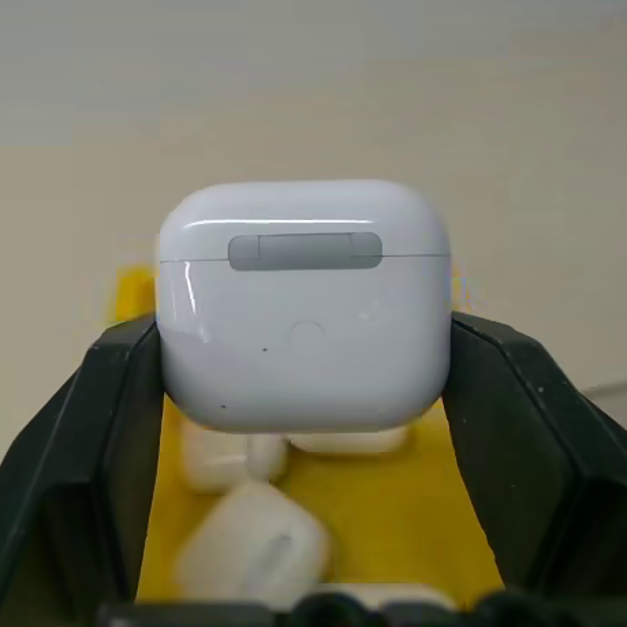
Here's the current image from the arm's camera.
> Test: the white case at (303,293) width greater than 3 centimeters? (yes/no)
Yes
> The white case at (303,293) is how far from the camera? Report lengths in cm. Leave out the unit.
8.7
